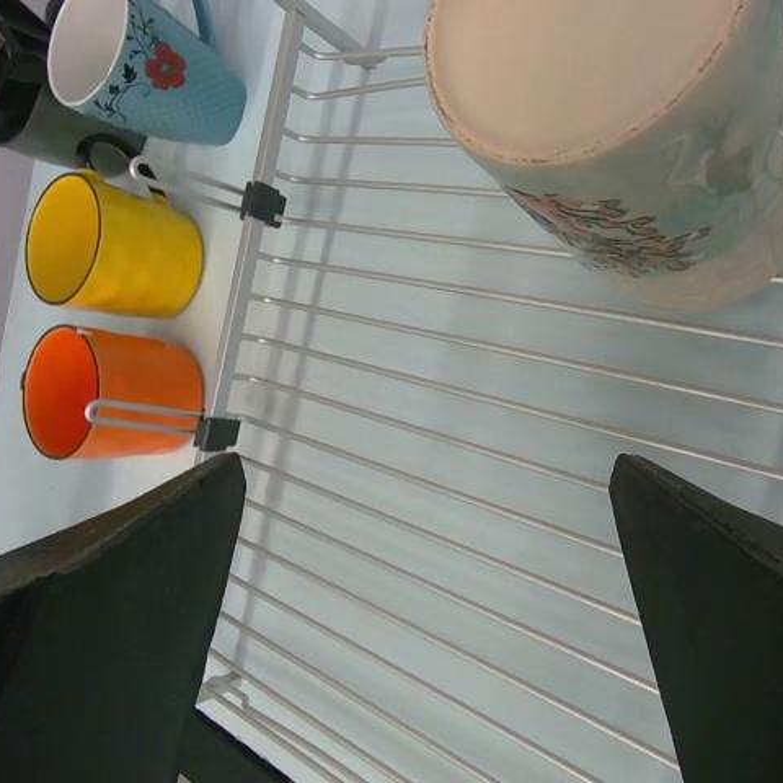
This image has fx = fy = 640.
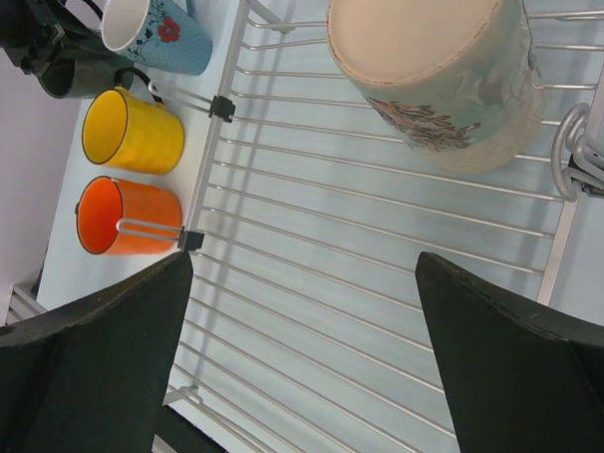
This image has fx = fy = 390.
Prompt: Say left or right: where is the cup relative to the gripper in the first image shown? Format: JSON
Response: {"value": "left"}

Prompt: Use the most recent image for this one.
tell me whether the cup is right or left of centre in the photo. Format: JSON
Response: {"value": "left"}

